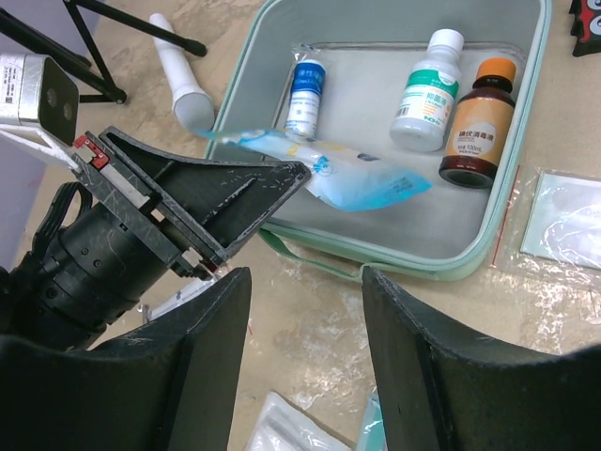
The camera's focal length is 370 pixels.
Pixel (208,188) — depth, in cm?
22.2
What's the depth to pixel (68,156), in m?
0.190
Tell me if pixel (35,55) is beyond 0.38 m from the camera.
No
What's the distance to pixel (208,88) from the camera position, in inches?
19.1
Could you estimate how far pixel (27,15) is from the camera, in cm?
61.2
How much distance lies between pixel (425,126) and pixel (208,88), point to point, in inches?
12.3
